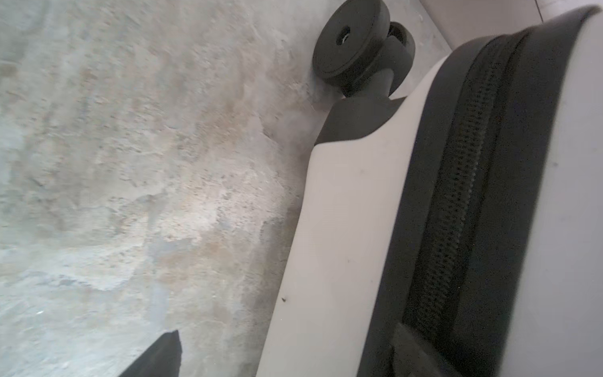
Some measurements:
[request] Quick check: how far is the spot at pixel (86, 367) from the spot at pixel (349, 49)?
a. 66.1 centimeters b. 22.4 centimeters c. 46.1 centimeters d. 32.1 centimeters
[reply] b. 22.4 centimeters
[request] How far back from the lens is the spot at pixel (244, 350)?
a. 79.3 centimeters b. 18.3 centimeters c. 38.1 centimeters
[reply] b. 18.3 centimeters
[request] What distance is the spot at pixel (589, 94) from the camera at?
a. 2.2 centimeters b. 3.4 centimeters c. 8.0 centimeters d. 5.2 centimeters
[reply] c. 8.0 centimeters
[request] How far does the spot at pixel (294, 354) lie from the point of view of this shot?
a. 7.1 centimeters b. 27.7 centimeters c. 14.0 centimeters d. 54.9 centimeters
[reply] c. 14.0 centimeters
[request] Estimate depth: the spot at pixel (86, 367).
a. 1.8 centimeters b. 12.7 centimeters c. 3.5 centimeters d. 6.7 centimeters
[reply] b. 12.7 centimeters
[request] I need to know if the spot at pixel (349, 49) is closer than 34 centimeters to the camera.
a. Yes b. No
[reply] a. Yes
